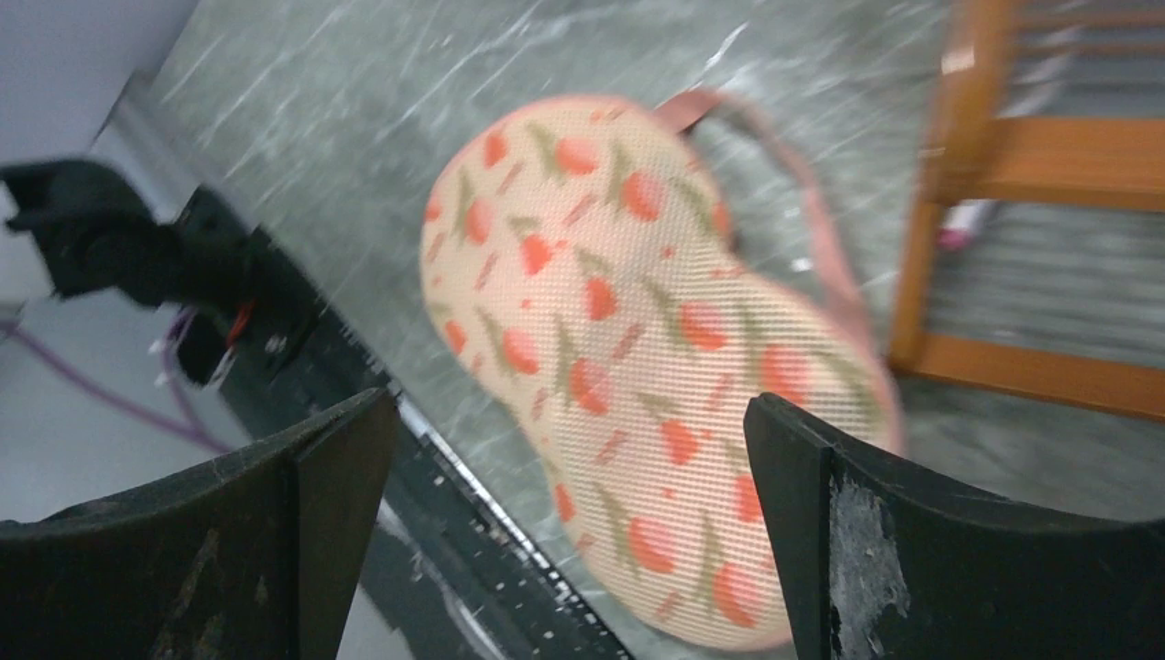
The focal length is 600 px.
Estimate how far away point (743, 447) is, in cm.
27.8
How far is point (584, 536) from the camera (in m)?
0.309
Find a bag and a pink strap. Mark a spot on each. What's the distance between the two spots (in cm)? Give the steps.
Bag: pixel (605, 315), depth: about 30.2 cm
Pink strap: pixel (686, 109), depth: about 35.1 cm
Offset across the image: about 13.2 cm
Depth offset = 35.1 - 30.2 = 4.9 cm
Total distance = sqrt(offset across the image^2 + depth offset^2) = sqrt(13.2^2 + 4.9^2) = 14.1 cm
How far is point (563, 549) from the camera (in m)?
0.352
